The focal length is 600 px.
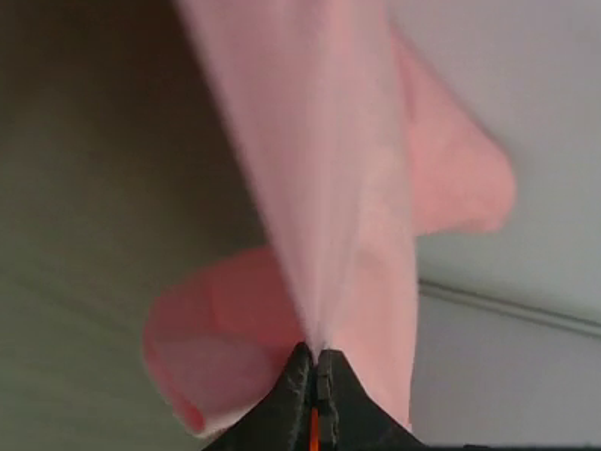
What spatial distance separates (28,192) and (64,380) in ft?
0.502

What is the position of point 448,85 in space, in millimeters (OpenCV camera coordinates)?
(145, -135, 582)

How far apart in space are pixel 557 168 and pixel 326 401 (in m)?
0.617

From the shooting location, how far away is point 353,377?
109 mm

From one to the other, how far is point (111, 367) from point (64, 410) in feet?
0.182

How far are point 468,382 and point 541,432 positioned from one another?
0.454ft

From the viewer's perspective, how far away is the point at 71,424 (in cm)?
47.7

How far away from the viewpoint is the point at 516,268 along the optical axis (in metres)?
0.894

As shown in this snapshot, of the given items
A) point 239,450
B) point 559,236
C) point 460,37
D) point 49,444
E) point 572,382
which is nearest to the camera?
point 239,450

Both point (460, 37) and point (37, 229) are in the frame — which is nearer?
point (37, 229)

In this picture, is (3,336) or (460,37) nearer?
(3,336)

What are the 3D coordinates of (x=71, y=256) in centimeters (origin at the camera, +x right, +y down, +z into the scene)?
(-16.9, 2.4, 44.9)

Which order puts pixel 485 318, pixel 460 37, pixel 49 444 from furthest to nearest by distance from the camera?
1. pixel 485 318
2. pixel 460 37
3. pixel 49 444

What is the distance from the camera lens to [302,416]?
90 millimetres

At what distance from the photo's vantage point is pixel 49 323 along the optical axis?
0.441 meters

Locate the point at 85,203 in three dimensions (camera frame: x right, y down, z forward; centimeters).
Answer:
(-15.8, -1.5, 45.0)

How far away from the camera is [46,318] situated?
17.20 inches

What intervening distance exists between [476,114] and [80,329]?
42.4 centimetres

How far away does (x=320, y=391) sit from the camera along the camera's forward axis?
102 millimetres

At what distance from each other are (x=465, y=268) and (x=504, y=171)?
332 millimetres

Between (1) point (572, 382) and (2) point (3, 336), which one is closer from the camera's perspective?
(2) point (3, 336)

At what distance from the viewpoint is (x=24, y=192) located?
403 mm

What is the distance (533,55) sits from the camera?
511mm
